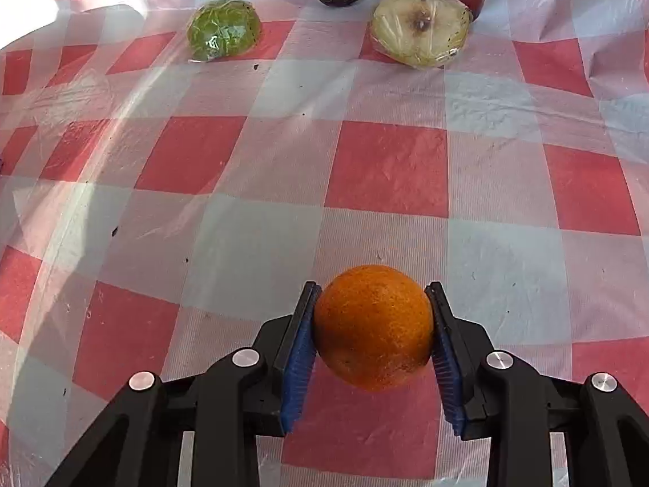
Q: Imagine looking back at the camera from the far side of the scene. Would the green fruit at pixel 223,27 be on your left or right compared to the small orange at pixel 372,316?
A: right
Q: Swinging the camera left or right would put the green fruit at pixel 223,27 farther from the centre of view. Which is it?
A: right
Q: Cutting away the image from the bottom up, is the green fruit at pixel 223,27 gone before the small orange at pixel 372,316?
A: no
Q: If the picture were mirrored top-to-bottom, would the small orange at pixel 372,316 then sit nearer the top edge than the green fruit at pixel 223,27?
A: yes
